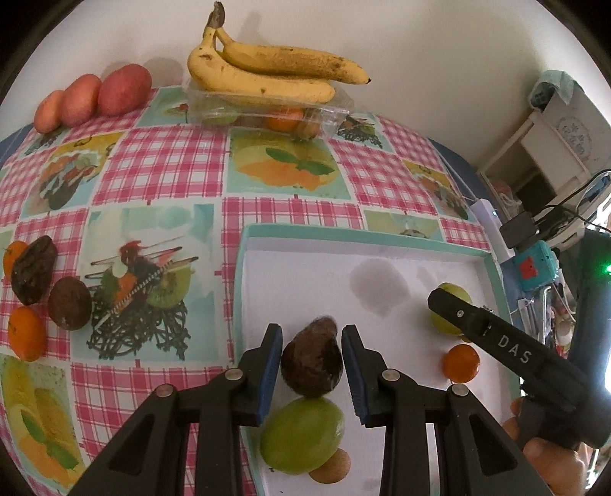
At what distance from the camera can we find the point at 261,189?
0.186 metres

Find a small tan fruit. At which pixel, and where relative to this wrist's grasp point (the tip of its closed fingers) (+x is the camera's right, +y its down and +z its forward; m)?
[331,466], offset (0.013, 0.079, -0.031)

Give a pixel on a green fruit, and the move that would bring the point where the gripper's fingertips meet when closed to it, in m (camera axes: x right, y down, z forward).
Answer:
[302,435], offset (-0.003, 0.046, -0.038)

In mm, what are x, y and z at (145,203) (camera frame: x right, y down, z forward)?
(-130, -52, 148)

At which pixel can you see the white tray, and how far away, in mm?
[382, 244], 187 mm

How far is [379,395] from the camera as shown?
0.225 ft

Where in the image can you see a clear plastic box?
[267,110]

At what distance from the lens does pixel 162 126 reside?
19.1cm

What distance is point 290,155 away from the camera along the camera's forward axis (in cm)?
22.0

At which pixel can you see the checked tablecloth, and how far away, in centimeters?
(160, 171), 16.3 centimeters

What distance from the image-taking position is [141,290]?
5.03 inches

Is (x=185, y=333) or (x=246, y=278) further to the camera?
(x=246, y=278)

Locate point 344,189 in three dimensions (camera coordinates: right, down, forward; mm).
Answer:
(34, -78, 219)

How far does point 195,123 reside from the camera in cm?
20.1

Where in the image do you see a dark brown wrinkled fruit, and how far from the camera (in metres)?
(311,360), 0.103 metres

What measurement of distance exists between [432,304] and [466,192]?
1.072 ft

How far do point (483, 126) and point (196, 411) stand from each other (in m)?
0.686

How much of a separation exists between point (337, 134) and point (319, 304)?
0.239 meters

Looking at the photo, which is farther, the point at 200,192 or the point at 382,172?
the point at 382,172

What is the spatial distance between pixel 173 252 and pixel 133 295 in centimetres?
4.2

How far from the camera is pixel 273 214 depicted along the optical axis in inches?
7.12

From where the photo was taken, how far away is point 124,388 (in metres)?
0.098

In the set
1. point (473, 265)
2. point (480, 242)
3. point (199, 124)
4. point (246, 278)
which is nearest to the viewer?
point (246, 278)
